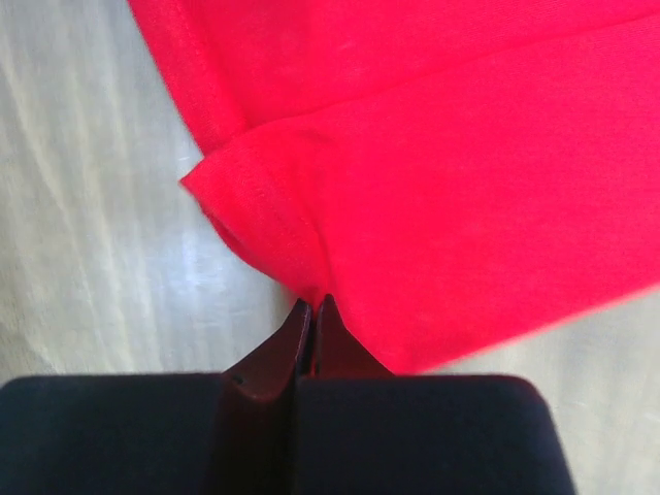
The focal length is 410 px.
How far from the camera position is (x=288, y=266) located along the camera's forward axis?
0.492 ft

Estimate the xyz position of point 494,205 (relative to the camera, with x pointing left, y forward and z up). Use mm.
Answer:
(-62, 154, 17)

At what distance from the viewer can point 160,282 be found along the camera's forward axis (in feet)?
0.506

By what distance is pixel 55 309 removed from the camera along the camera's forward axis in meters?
0.154

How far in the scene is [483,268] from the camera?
0.161 meters

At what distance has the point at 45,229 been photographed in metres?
0.145

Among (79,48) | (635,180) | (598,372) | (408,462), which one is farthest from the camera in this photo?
(598,372)

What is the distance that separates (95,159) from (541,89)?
15.8 cm

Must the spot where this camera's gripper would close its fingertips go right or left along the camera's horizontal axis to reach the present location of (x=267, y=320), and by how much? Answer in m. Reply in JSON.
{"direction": "left", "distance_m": 0.020}

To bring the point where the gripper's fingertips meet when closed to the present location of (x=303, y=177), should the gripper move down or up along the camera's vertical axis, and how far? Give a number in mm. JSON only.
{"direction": "up", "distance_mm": 45}

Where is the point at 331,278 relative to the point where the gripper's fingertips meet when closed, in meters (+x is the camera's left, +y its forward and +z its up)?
(-0.006, 0.008, 0.008)

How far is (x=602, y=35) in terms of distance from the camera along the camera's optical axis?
0.138m

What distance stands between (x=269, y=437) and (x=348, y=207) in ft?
0.348

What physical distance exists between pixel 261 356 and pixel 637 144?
156 millimetres

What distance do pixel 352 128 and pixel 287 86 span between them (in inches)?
1.03

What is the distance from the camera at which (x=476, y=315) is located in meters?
0.167

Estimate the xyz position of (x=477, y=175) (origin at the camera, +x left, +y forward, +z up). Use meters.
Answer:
(-0.054, 0.150, 0.027)

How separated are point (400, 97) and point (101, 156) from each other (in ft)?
0.346

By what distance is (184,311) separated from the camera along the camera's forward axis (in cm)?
15.9

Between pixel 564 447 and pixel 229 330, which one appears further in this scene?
pixel 564 447

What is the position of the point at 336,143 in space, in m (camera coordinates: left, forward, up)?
(-0.001, 0.141, 0.037)

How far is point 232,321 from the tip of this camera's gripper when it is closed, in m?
0.037

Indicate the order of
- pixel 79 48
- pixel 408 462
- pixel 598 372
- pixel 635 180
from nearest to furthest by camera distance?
pixel 408 462 → pixel 79 48 → pixel 635 180 → pixel 598 372

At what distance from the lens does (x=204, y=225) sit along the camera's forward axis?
14.9 cm

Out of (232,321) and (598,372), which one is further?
(598,372)

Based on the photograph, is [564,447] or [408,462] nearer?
[408,462]

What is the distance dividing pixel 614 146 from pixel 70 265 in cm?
20.8
